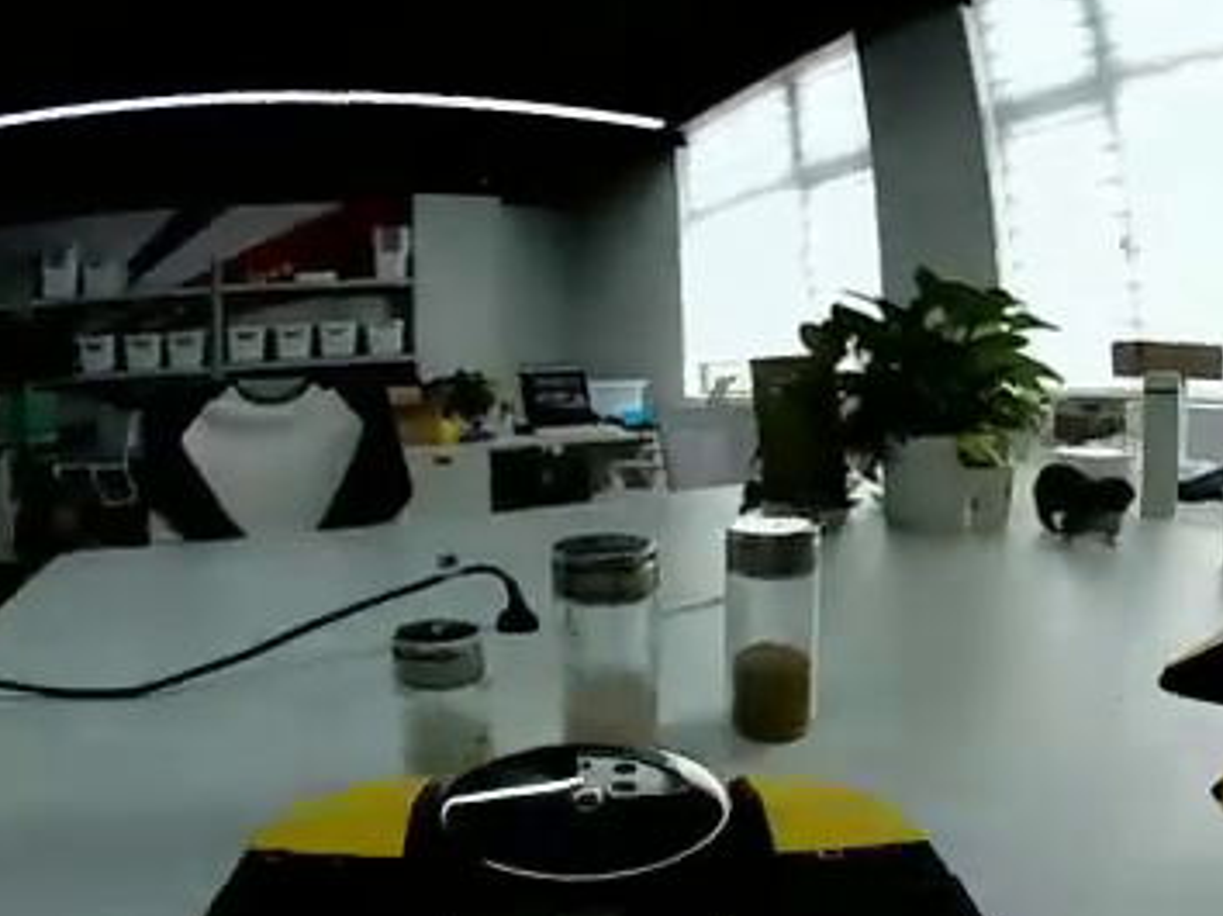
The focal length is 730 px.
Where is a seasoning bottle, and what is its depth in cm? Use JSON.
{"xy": [772, 592], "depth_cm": 37.6}
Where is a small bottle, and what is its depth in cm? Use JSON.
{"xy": [437, 651], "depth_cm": 31.8}
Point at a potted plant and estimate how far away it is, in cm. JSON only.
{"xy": [934, 375], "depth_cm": 90.4}
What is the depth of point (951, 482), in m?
0.892
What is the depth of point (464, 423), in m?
3.141
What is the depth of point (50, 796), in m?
0.282
